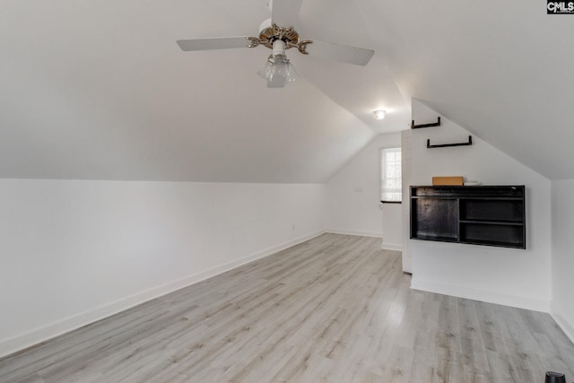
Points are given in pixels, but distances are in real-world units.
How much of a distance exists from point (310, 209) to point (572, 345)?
470 centimetres

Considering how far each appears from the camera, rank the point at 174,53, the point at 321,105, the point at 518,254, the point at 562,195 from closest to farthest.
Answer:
the point at 174,53 → the point at 562,195 → the point at 518,254 → the point at 321,105

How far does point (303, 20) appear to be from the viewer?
1.96m

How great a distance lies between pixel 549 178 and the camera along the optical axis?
2633 mm

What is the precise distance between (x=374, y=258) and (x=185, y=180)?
3.30 metres

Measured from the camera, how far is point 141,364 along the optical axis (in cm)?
192

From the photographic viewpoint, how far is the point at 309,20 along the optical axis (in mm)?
1956

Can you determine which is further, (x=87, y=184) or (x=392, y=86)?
(x=392, y=86)

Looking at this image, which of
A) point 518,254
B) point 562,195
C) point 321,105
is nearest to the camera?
point 562,195

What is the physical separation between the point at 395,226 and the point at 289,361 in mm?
3862

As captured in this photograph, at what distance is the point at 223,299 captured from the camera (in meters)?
3.01

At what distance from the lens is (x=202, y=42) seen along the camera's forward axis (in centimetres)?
149

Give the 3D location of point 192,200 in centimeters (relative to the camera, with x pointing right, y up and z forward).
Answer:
(-124, -12, 352)

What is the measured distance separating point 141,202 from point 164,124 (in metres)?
1.03

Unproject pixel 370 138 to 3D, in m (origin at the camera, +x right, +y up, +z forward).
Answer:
(1.97, 1.24, 6.31)

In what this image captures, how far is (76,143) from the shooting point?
2145 mm

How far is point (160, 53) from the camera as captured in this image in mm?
1873

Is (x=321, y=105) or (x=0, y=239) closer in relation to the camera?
(x=0, y=239)

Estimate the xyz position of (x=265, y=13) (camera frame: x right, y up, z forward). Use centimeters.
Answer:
(-15, 123, 186)

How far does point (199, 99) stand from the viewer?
2.39 m

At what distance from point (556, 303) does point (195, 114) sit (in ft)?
12.6

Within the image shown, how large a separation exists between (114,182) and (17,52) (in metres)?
1.42

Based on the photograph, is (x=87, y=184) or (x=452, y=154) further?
(x=452, y=154)
